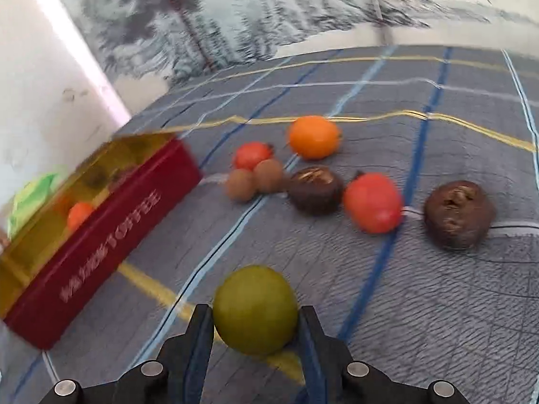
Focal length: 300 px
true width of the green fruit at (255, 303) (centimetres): 3.4
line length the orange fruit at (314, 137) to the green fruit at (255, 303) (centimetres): 15.2
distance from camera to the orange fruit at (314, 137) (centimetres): 21.4
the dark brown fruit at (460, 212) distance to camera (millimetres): 121
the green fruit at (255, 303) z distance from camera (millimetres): 110
